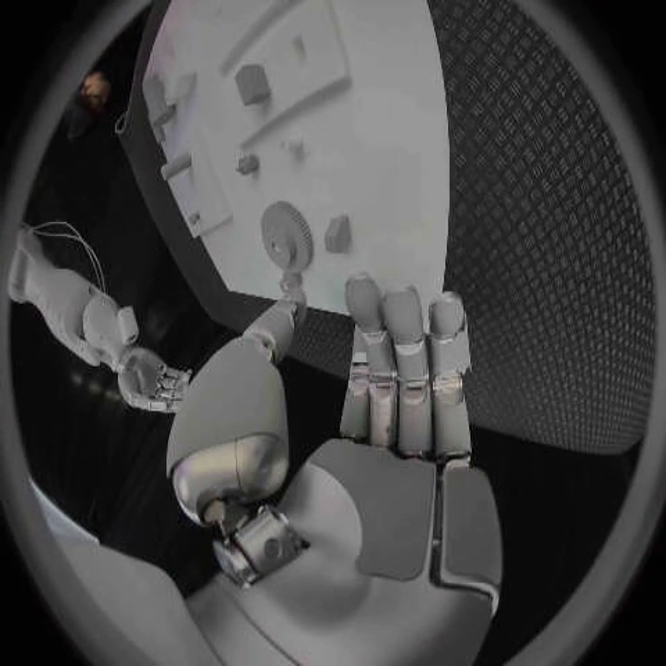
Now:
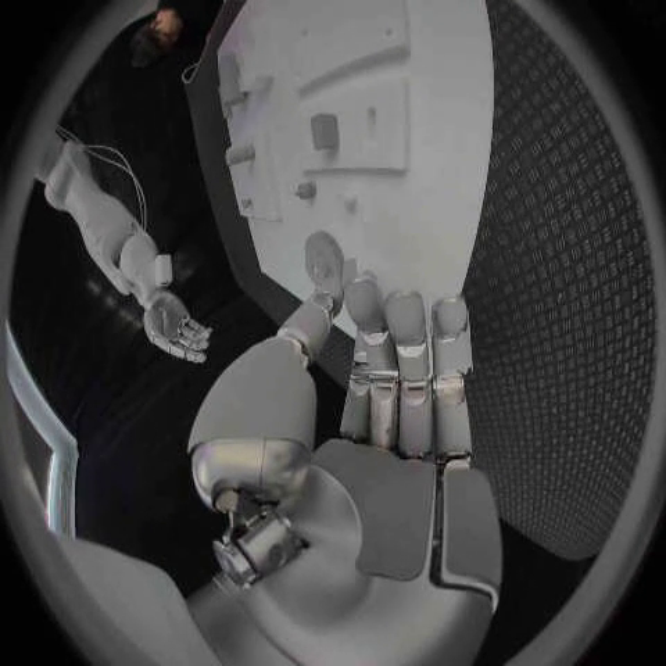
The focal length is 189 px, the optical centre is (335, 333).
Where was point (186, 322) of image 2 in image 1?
[164, 373]
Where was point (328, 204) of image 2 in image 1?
[274, 167]
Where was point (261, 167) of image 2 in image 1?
[200, 170]
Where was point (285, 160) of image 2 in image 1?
[221, 147]
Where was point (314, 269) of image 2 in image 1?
[275, 249]
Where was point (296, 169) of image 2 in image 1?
[234, 150]
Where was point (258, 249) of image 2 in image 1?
[219, 265]
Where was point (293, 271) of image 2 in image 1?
[257, 269]
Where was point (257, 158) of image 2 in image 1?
[194, 162]
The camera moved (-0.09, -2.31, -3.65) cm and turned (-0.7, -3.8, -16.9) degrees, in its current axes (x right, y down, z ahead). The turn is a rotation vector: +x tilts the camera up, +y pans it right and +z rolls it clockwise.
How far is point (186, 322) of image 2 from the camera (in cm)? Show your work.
Match in image 1: (164, 373)
Lens distortion: too large to triangulate
Estimated depth ≈ 34.3 cm
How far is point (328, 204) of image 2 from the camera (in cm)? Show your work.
Match in image 1: (274, 167)
Lens distortion: too large to triangulate
Estimated depth ≈ 17.2 cm
